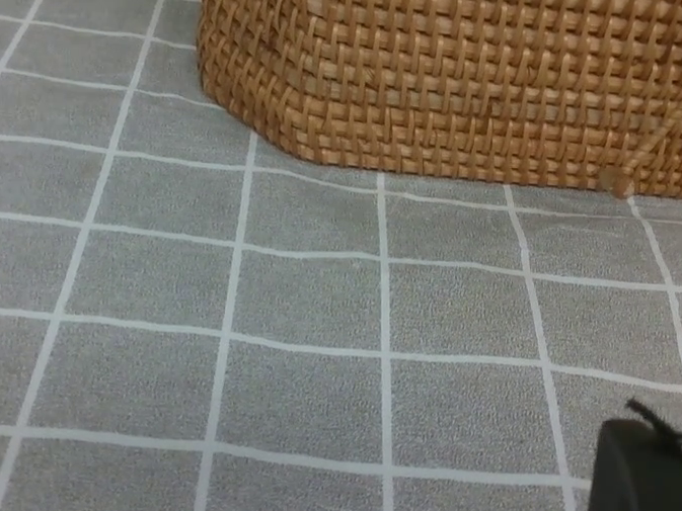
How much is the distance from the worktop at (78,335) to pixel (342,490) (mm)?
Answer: Around 87 mm.
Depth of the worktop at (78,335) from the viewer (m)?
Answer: Around 0.26 m.
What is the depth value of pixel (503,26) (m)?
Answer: Around 0.30 m.
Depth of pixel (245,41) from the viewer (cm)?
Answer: Around 32 cm.
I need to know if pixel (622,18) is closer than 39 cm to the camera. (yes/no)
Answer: Yes.
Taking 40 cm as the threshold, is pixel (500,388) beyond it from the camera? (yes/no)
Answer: No.
